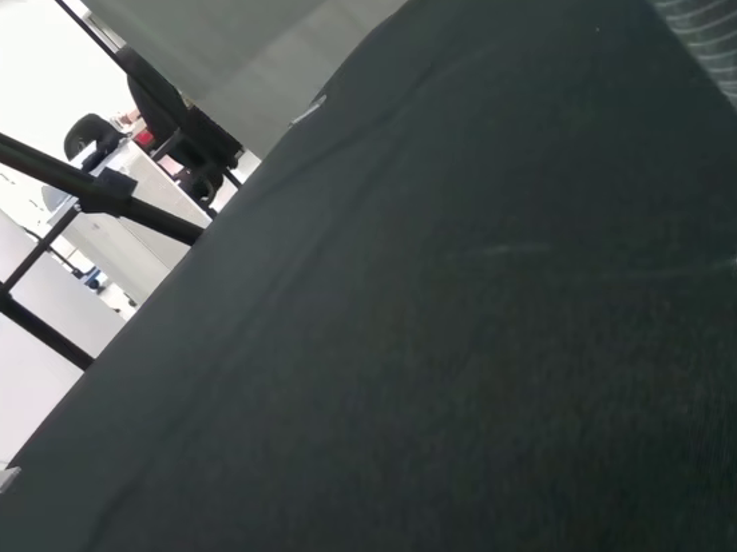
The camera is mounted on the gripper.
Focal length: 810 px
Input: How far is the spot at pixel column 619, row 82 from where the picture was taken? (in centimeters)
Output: 30.3 centimeters.
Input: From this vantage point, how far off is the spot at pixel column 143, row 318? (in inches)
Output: 23.0 inches.
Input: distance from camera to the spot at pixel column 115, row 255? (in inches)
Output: 109.7 inches.
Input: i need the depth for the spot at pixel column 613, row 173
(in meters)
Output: 0.253 meters.
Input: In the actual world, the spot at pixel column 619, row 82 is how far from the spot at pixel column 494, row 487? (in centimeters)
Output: 18.1 centimeters.
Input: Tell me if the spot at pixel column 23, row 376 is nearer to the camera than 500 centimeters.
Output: Yep.
